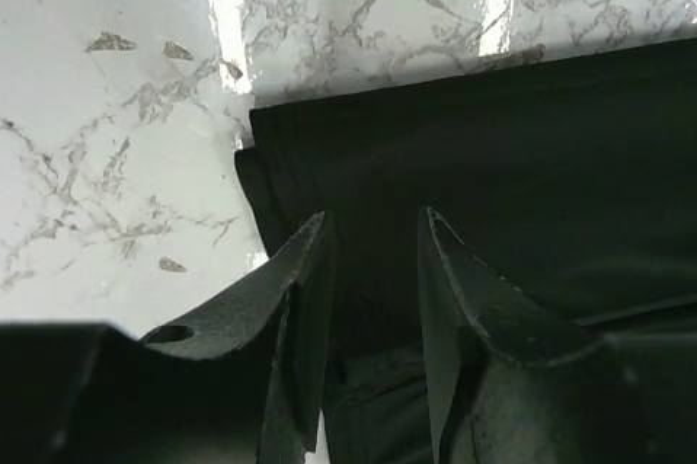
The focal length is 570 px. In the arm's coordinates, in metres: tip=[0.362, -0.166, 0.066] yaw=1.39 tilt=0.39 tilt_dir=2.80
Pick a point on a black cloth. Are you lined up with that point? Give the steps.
Black cloth: pixel (630, 184)
Going straight down, the gripper lands at: (366, 150)
Error right in the picture ≈ 0.092 m
Error up in the picture ≈ -0.017 m
Picture right, in the arm's axes = (cos(yaw), sin(yaw)) = (cos(1.39), sin(1.39)) = (0.180, 0.984)
Picture up, in the arm's axes = (-sin(yaw), cos(yaw)) = (-0.984, 0.180)
Move = error right * picture right + error up * picture up = 0.092 * (0.180, 0.984) + (-0.017) * (-0.984, 0.180) = (0.033, 0.087) m
New position = tip + move = (0.362, -0.166) + (0.033, 0.087) = (0.395, -0.079) m
Distance to move = sqrt(0.033^2 + 0.087^2) = 0.093 m
Lined up (within 0.02 m)? 0.093 >= 0.02, so no
